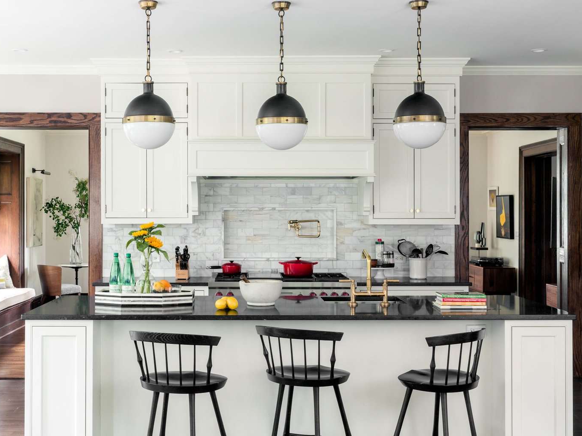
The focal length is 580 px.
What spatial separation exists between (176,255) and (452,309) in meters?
2.71

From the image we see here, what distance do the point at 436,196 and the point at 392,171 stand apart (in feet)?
1.41

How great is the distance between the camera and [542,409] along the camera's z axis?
3.14m

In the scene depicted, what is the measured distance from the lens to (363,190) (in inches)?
200

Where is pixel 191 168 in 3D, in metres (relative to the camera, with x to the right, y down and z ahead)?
(-0.82, -0.41, 4.77)

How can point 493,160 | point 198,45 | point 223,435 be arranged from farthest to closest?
1. point 493,160
2. point 198,45
3. point 223,435

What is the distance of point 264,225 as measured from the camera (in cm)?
542

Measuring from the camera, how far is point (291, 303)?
11.3 ft

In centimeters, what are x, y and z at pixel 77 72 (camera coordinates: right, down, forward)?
(-188, -128, 509)

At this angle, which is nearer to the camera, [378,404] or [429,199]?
[378,404]

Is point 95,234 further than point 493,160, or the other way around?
point 493,160

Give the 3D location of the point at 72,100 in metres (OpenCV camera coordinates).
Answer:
(-1.93, -1.05, 5.12)

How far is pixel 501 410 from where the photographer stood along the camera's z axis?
3193 mm

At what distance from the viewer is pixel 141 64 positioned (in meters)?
4.88

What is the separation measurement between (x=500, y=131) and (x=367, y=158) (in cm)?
382

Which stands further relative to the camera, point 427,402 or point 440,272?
point 440,272

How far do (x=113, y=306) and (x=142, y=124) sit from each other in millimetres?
1017

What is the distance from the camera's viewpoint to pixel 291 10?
12.1 feet

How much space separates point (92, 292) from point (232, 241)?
1307 mm

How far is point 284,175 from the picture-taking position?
4812 millimetres

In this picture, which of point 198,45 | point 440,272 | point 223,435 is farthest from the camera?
point 440,272

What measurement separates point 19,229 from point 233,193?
367 centimetres

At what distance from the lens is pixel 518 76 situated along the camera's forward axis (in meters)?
5.23
